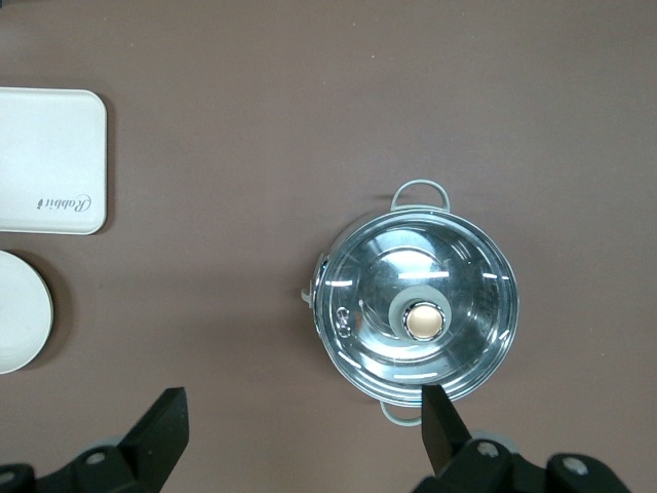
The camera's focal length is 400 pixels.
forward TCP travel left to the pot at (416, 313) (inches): 9.8
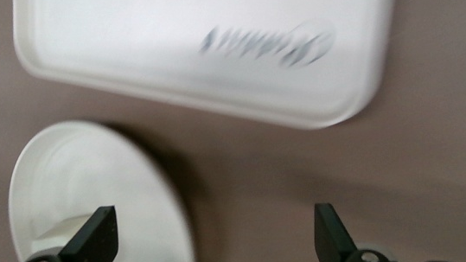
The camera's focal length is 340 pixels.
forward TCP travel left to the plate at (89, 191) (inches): 5.0
